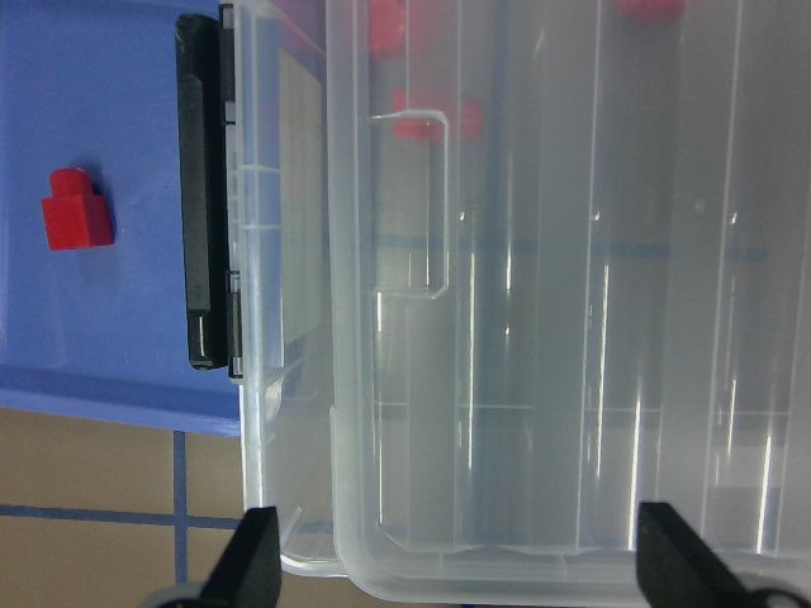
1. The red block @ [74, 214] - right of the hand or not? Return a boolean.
False
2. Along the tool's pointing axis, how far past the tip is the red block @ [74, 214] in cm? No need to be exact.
26 cm
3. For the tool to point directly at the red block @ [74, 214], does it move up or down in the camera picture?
Up
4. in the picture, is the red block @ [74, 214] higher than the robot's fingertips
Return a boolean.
True
